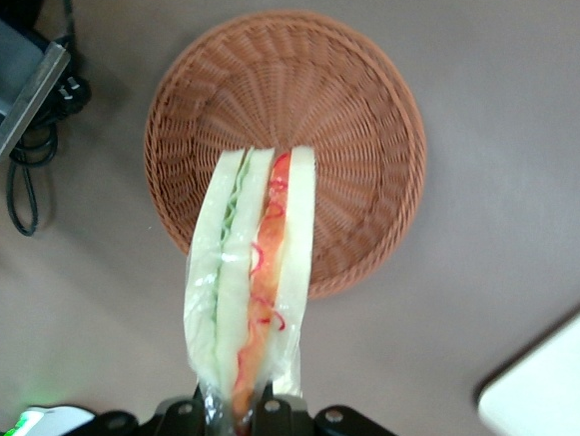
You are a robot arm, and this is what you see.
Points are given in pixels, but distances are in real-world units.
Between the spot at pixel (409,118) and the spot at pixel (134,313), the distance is 44.0 centimeters.
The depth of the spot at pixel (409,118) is 36.5 centimeters.
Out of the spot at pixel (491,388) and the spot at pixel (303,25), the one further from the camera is the spot at pixel (491,388).
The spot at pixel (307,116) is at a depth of 41.8 centimeters.
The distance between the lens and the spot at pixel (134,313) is 54.2 centimeters.
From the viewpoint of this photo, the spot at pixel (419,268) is 45.5 centimeters away.
